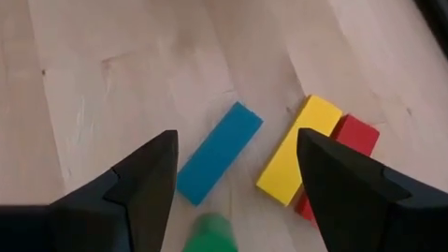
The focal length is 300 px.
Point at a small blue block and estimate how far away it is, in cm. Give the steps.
Pixel: (211, 159)
Endpoints: (183, 195), (250, 110)
Size in the image = sqrt((250 - 183)^2 + (195 - 110)^2) = 108 px
Actual size: about 7.1 cm
Depth = focal length * actual size / size in the image = 300 * 7.1 / 108 = 19.7 cm
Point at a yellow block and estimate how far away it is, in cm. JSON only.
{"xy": [280, 180], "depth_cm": 19.5}
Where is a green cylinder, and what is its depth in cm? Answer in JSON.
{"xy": [211, 242], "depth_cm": 14.7}
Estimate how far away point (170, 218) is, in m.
0.21
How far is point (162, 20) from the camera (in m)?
0.24
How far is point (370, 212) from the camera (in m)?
0.06
